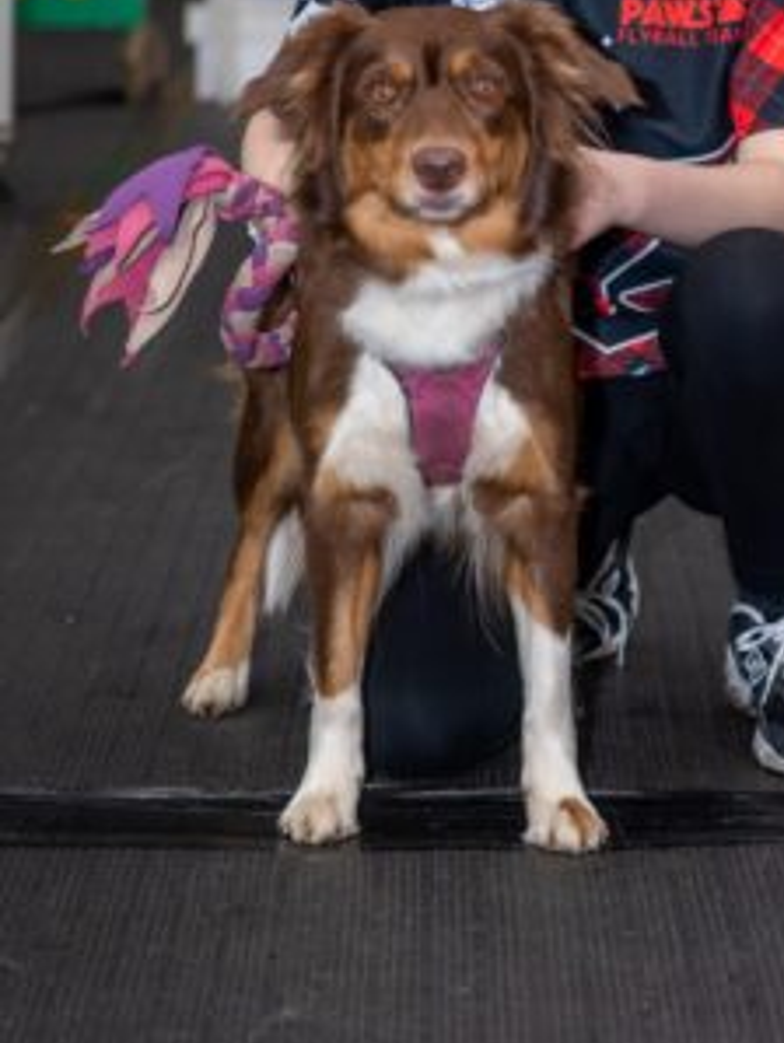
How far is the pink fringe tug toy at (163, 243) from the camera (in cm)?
272.9
